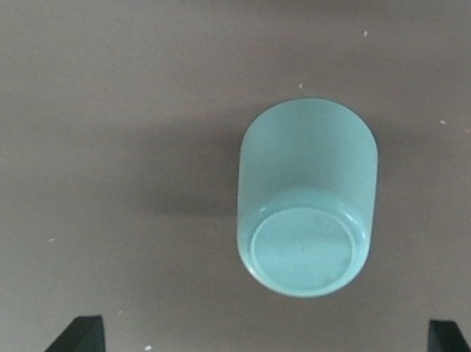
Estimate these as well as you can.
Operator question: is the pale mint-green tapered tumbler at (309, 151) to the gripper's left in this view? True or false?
false

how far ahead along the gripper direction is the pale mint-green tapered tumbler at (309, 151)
87mm

